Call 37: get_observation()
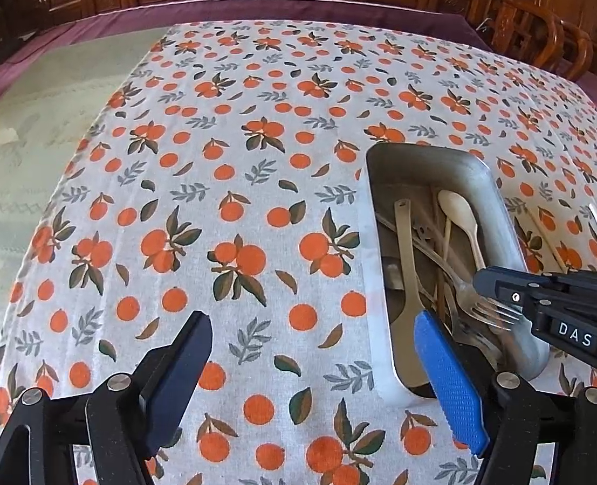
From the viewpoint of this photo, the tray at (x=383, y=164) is 11.4 inches away.
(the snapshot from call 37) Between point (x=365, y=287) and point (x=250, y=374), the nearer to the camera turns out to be point (x=250, y=374).
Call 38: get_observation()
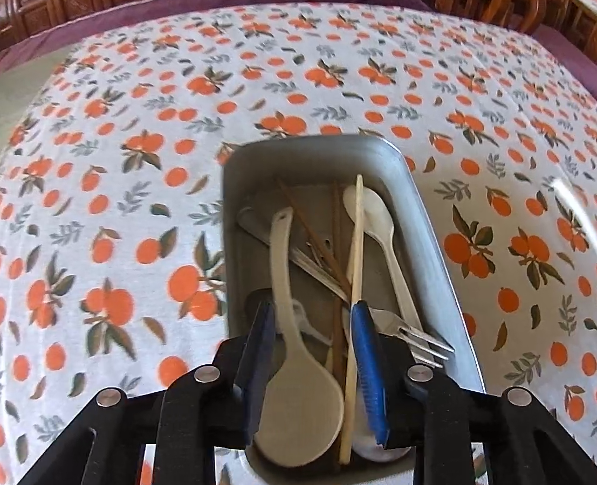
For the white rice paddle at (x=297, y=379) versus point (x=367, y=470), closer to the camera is point (x=367, y=470).
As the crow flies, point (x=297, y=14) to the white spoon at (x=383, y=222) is 17.0 inches.
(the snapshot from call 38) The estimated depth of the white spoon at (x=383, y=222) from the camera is 9.1 inches.
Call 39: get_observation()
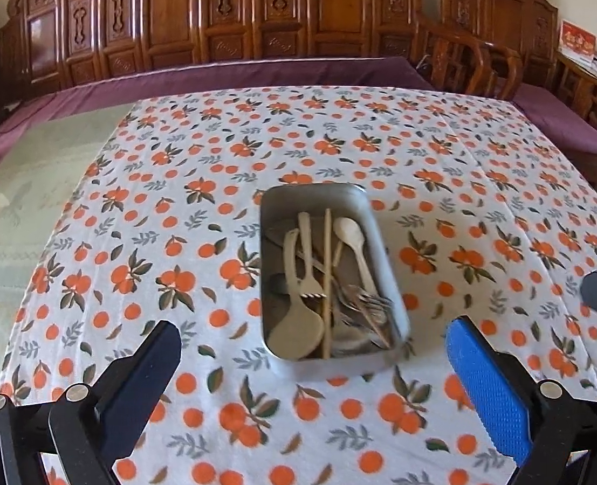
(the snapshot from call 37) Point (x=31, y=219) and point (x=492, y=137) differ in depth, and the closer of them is point (x=31, y=219).
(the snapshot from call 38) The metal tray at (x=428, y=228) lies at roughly 7.3 inches from the camera.
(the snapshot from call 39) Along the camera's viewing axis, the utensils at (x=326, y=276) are 13.1 inches out.
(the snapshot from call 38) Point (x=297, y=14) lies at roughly 17.9 inches from the camera.
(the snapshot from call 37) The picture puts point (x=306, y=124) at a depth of 14.3 inches.
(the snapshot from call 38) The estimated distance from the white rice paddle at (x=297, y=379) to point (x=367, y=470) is 2.6 inches.
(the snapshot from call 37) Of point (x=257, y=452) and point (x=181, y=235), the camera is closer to point (x=257, y=452).
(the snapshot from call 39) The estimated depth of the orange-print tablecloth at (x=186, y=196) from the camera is 17.6 inches.
